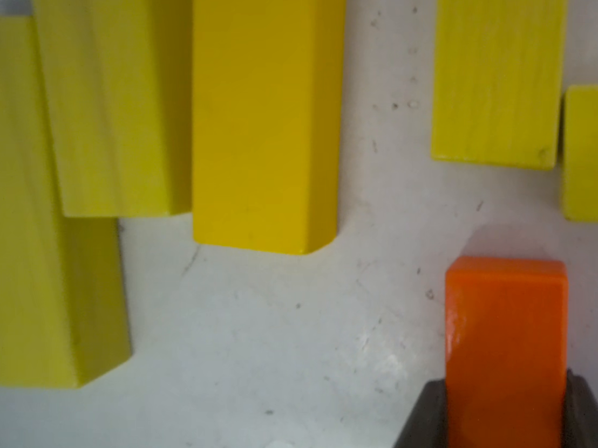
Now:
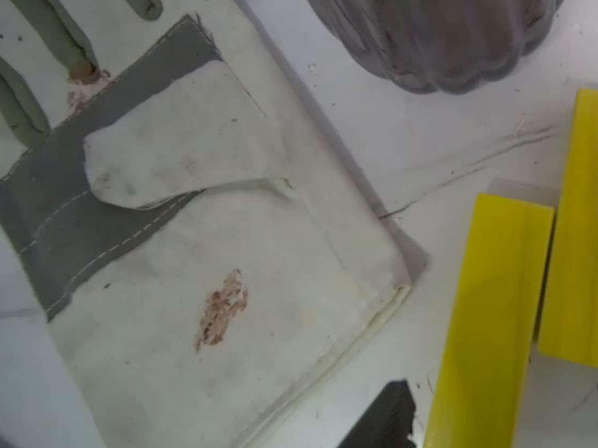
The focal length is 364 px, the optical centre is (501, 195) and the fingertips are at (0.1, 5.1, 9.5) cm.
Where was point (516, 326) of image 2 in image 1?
[27, 185]
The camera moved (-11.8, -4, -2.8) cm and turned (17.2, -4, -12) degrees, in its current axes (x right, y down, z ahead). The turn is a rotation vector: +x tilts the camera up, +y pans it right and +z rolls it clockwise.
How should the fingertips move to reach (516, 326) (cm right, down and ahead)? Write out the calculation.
In image 1: (27, 185)
Lens distortion: small
With the camera's turn undone = (27, 185) rotated by (-17.2, 4, 12) degrees = (91, 202)
Parallax in x = 91 - 516 = -425 px
Pixels from centre = 91 - 501 = -410 px
Depth = (focal length * move right - pixels from centre * move ahead) / parallax = (364 * (-11.8) - (-410) * (-2.8)) / (-425) = (-4295.2 - 1148) / (-425) = -5443.2 / (-425) = 12.8 cm
Right of the camera ≈ 0.5 cm
Down from the camera ≈ 4.3 cm
From the fingertips = (right, down, depth) - fingertips = (0.5, 4.3, 12.8) - (0.1, 5.1, 9.5) = (0.4, -0.8, 3.3) cm
If I closed now, would that point be between the fingertips? no
